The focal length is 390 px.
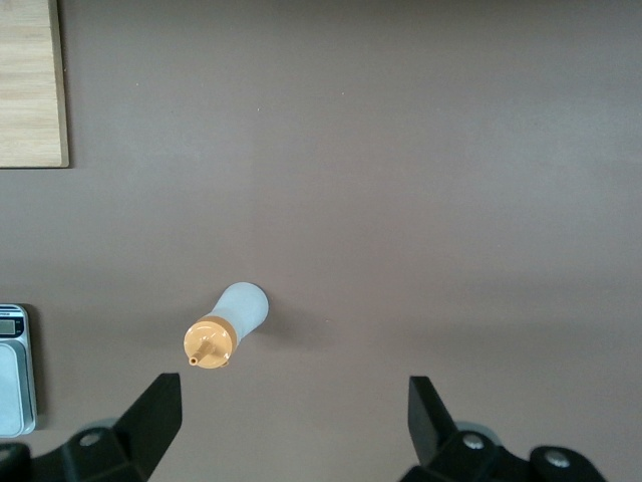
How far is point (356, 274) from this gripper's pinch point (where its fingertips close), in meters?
0.394

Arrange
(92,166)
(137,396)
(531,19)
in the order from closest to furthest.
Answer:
(531,19)
(92,166)
(137,396)

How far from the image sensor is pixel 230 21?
521 millimetres

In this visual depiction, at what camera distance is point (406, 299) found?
0.553 metres

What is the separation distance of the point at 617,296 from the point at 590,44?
34.1 centimetres

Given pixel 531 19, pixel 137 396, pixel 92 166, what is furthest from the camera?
pixel 137 396

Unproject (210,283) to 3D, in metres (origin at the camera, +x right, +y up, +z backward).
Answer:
(-0.166, -0.060, -0.566)

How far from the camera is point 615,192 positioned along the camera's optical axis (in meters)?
0.521

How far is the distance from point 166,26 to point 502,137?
1.580ft

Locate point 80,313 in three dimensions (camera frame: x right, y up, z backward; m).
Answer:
(-0.368, -0.108, -0.583)

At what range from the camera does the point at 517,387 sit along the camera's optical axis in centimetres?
56.0

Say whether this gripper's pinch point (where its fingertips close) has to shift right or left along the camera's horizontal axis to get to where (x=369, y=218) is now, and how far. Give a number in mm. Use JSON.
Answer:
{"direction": "right", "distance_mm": 75}

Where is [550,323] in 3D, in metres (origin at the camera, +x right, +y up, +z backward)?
(0.321, -0.115, -0.546)

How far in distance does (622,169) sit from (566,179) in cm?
7.4

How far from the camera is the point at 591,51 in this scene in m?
0.502

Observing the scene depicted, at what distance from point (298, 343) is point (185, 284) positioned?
18.8 cm

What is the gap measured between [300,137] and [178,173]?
18.2 cm

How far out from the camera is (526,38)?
1.656ft

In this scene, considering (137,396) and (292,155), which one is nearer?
(292,155)

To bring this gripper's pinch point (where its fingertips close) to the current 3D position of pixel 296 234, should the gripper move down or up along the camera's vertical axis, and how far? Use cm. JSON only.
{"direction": "up", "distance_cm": 7.1}

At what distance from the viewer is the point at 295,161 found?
539 millimetres

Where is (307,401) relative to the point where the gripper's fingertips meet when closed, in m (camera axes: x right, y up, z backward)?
(-0.013, -0.177, -0.415)

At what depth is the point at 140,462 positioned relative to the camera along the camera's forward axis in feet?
0.384

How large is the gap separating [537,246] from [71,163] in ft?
2.204

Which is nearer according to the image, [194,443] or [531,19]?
[531,19]

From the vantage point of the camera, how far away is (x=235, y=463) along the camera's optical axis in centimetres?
59.8
